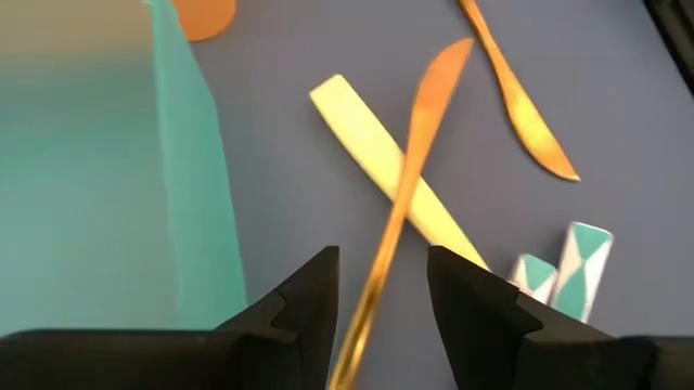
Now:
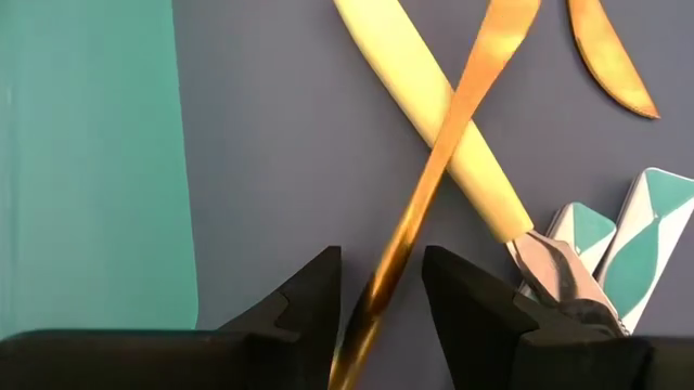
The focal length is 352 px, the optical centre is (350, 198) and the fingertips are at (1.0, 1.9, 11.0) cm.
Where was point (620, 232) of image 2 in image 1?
[560, 274]
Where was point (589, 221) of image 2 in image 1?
[536, 268]
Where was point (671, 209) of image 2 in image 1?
[592, 254]
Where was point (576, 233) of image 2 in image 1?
[528, 278]
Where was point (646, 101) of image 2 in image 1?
[567, 166]
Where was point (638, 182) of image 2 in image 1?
[568, 234]
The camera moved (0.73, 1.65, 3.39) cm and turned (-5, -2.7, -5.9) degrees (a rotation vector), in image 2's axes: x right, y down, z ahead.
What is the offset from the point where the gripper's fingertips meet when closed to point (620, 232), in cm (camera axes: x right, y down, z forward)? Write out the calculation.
Match in image 1: (560, 274)
Lens distortion: small
With the camera's turn undone = (560, 274) rotated by (5, 2.7, 5.9) degrees = (572, 266)
Shift in x = 572 - 620 = -48 px
Pixels from centre = 572 - 350 = 222 px
Depth = (focal length * move right - pixels from centre * move ahead) / shift = (352 * 0.73 - 222 * 3.39) / (-48) = (256.96 - 752.58) / (-48) = -495.62 / (-48) = 10.3 cm
Right of the camera = (x - centre x) * depth / focal length = (620 - 350) * 10.3 / 352 = 7.9 cm
Down from the camera = (y - centre y) * depth / focal length = (232 - 198) * 10.3 / 352 = 1.0 cm
Offset = (right, down, depth) - fingertips = (7.9, 1.0, 10.3) - (1.0, 1.9, 11.0) = (6.9, -0.9, -0.7) cm
Between the fingers? no
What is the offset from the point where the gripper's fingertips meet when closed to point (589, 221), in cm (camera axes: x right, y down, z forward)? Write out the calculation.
Match in image 1: (536, 268)
Lens distortion: small
With the camera's turn undone = (536, 268) rotated by (5, 2.7, 5.9) degrees = (548, 258)
Shift in x = 548 - 589 = -41 px
Pixels from centre = 548 - 350 = 198 px
Depth = (focal length * move right - pixels from centre * move ahead) / shift = (352 * 0.73 - 198 * 3.39) / (-41) = (256.96 - 671.22) / (-41) = -414.26 / (-41) = 10.1 cm
Right of the camera = (x - centre x) * depth / focal length = (589 - 350) * 10.1 / 352 = 6.9 cm
Down from the camera = (y - centre y) * depth / focal length = (221 - 198) * 10.1 / 352 = 0.7 cm
Offset = (right, down, depth) - fingertips = (6.9, 0.7, 10.1) - (1.0, 1.9, 11.0) = (5.9, -1.2, -0.9) cm
Between the fingers? no
